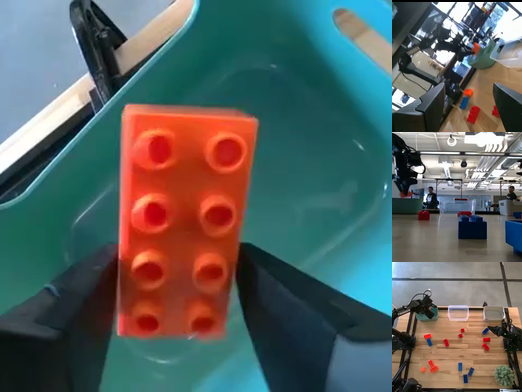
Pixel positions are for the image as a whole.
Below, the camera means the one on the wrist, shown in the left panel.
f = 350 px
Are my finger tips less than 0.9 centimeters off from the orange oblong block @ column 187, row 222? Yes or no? No.
